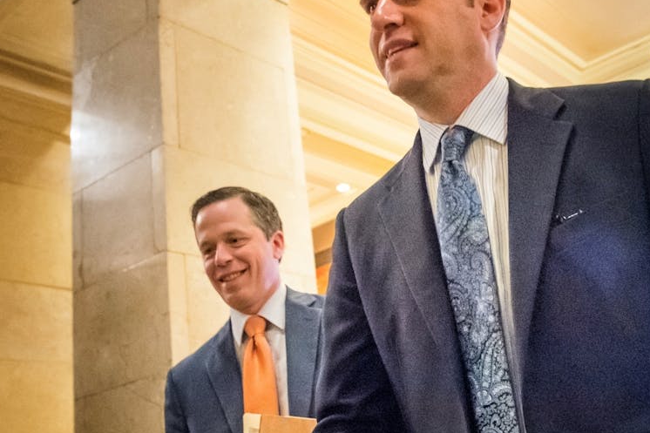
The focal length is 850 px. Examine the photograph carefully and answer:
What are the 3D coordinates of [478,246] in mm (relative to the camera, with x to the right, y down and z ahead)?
(222, 44, 1212)

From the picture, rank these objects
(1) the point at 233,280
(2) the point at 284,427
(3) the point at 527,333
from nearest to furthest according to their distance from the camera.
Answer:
(3) the point at 527,333
(2) the point at 284,427
(1) the point at 233,280

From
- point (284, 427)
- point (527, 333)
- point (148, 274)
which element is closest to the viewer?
point (527, 333)

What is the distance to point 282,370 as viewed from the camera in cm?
229

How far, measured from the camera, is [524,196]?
3.77 feet

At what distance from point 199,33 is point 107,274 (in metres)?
1.22

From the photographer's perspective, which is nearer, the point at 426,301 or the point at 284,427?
the point at 426,301

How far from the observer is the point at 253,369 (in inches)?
89.1

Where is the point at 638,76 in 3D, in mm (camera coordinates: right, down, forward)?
(2977, -1334, 7837)

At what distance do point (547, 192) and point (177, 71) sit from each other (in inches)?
120

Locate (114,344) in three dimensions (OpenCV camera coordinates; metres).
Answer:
(-0.90, 0.55, 3.76)

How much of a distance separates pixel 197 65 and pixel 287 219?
84 cm

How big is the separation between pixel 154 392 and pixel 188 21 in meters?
1.75

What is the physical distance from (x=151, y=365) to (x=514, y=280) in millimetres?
2672

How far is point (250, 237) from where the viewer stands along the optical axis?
2382 mm

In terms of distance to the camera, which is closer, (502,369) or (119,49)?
(502,369)

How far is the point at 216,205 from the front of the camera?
2.46 m

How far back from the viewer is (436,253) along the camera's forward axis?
127 centimetres

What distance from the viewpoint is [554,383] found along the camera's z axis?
3.44 ft

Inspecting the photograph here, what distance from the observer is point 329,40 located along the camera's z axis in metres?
6.94

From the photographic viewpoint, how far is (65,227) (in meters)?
6.23

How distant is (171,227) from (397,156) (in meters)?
5.60

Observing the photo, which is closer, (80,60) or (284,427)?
(284,427)
